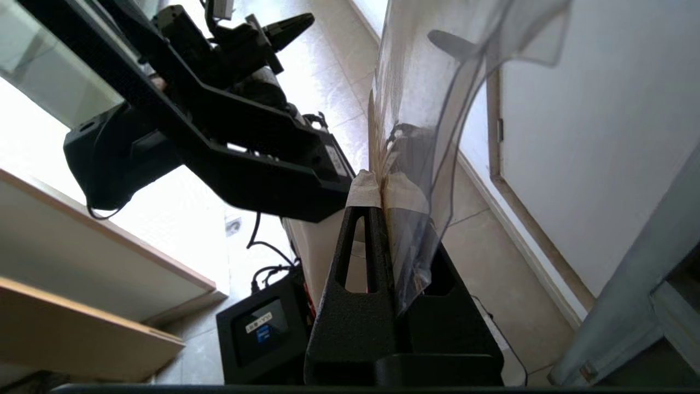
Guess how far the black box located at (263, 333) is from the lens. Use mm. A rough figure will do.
467 millimeters.
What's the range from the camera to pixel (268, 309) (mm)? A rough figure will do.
484 millimeters.
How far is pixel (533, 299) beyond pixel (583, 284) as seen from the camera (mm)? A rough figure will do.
195 millimeters.
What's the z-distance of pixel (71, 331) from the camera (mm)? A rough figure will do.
1114 millimeters.
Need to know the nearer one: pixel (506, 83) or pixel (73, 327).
Pixel (506, 83).
